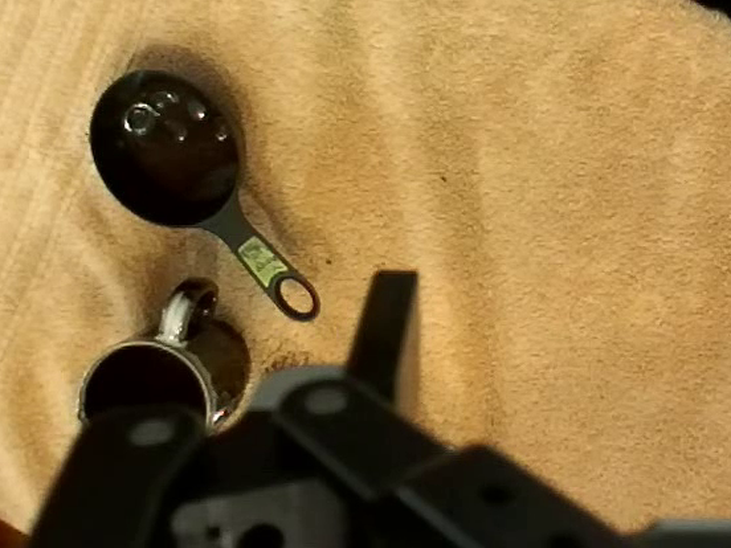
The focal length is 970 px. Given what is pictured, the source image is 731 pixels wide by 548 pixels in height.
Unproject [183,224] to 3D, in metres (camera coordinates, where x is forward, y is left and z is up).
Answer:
(0.570, 0.102, 0.029)

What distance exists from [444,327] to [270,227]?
0.397ft

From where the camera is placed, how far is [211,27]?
58.5cm

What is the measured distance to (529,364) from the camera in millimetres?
580

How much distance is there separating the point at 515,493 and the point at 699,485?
525 millimetres

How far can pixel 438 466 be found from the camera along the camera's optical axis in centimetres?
9.7

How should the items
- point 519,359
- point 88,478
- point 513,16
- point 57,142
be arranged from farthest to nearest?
point 57,142 > point 519,359 > point 513,16 > point 88,478

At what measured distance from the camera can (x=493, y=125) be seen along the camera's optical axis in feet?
1.832

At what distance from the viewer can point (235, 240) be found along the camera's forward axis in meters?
0.565

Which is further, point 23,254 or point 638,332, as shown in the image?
point 23,254

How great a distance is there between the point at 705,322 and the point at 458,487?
1.630 ft

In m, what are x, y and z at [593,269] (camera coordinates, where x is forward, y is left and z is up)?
(0.561, -0.134, 0.002)

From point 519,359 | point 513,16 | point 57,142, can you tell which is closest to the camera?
point 513,16

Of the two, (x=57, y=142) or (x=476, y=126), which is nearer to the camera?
(x=476, y=126)

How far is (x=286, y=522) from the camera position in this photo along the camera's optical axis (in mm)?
119

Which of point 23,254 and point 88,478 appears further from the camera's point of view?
point 23,254

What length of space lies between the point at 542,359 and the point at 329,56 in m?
0.220

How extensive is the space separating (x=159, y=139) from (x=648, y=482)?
356 mm

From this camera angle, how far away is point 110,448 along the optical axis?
11.0cm

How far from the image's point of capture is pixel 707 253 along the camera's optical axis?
0.545 meters

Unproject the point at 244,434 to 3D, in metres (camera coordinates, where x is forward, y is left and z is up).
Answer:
(0.121, 0.014, -0.019)

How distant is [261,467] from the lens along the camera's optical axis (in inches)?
4.57

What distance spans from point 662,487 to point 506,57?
0.274 meters
